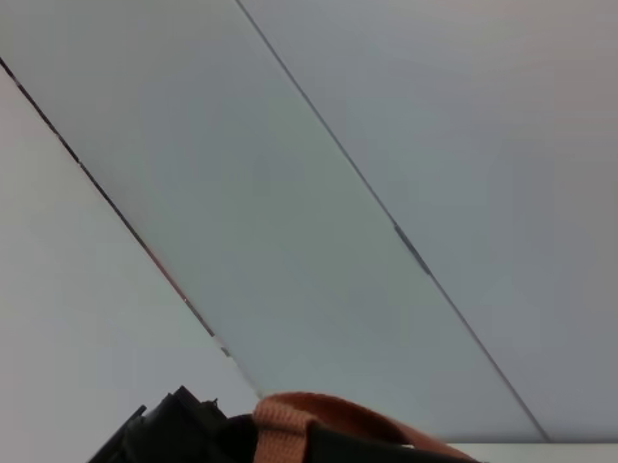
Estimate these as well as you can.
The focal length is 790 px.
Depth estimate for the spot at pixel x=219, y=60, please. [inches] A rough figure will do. 26
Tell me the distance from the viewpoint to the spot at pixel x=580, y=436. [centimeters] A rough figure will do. 64
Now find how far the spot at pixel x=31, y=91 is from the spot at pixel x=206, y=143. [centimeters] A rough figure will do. 29
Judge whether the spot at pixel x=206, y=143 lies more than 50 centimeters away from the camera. Yep
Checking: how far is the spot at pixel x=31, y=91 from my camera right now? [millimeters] 915
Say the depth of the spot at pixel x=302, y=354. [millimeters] 855
